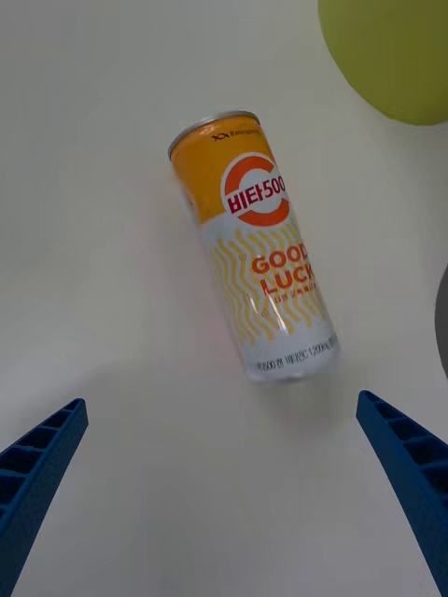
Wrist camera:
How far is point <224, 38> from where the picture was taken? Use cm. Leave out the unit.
23.7
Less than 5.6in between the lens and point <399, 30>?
nope
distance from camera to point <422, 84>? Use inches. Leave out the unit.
9.6
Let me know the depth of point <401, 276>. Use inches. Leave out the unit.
10.4
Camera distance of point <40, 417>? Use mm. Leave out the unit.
178
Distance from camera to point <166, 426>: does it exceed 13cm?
yep
